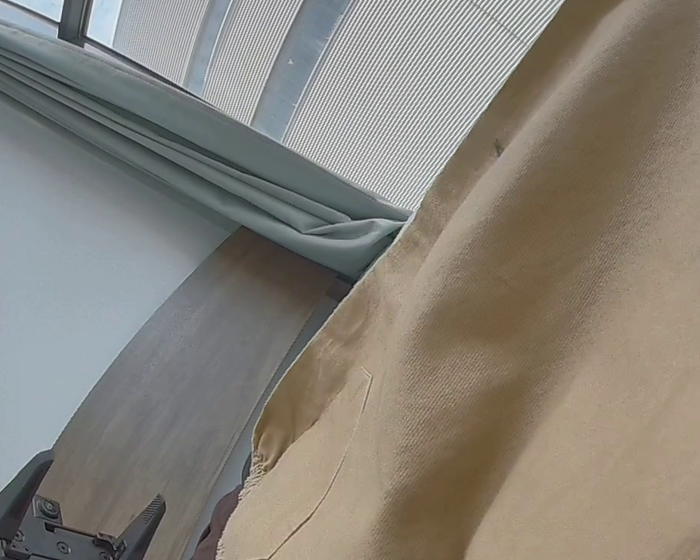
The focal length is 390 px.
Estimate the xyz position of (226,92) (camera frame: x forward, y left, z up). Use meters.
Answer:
(1.337, 0.430, 0.625)

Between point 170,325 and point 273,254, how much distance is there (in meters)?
0.441

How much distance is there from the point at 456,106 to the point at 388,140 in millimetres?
226

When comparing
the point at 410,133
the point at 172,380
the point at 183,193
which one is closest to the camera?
the point at 172,380

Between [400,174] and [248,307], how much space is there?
0.614 meters

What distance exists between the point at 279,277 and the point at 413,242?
1.211 meters

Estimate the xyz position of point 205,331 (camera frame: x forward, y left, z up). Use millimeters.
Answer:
(1151, 417, -131)

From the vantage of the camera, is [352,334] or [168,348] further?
[168,348]

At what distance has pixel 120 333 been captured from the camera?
108.7cm

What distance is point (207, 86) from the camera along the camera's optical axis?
1.352m

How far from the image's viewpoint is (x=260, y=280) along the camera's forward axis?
1.345 m

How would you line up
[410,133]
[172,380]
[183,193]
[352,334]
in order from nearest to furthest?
1. [352,334]
2. [172,380]
3. [410,133]
4. [183,193]

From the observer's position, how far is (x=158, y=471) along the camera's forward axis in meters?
0.847

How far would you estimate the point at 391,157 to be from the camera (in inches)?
48.43

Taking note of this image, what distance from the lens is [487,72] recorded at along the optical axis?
3.280ft

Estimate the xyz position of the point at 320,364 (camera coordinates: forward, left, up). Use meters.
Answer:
(0.265, 0.021, -0.055)

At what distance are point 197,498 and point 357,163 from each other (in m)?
1.032

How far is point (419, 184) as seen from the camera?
4.052ft

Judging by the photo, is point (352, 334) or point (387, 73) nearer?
point (352, 334)

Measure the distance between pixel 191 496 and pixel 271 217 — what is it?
852mm

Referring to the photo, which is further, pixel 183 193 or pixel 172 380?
pixel 183 193

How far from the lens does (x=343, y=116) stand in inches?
48.13

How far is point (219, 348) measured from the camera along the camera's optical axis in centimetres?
112.8
